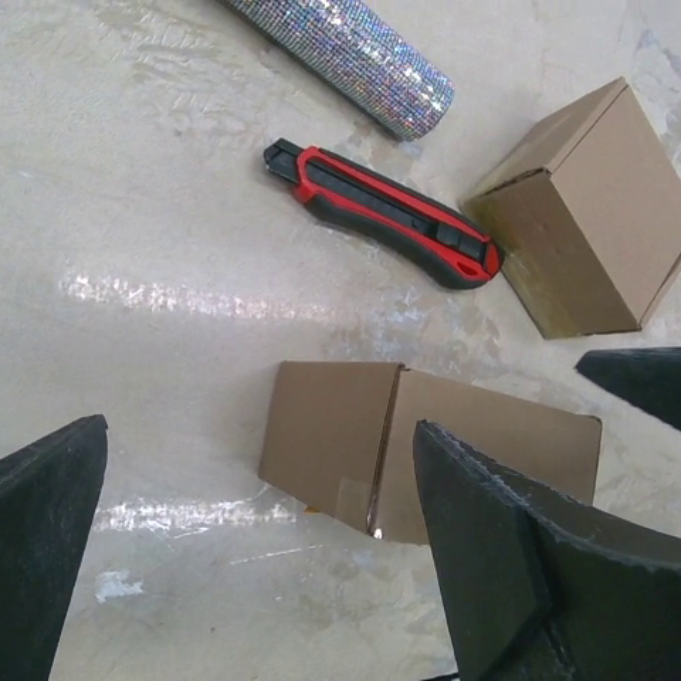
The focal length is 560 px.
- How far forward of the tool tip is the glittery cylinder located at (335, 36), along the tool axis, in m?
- 0.213m
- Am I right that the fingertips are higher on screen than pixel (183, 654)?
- yes
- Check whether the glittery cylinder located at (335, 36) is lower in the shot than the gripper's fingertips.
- no
